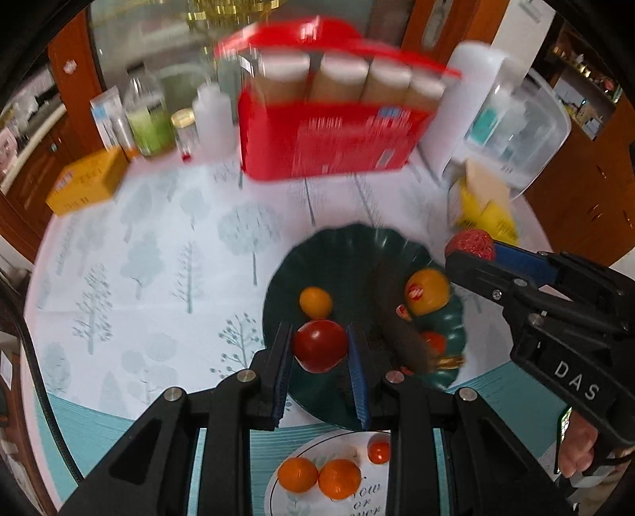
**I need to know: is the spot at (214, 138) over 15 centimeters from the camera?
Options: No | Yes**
Yes

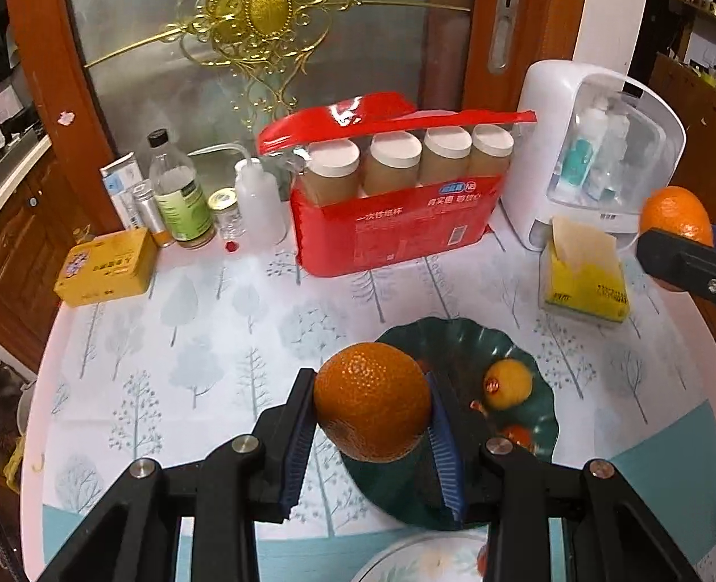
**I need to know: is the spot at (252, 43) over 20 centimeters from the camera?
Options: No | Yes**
Yes

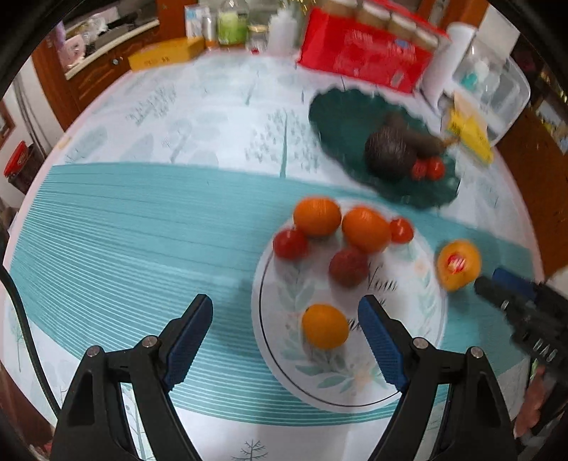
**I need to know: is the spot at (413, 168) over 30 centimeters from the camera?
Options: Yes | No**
No

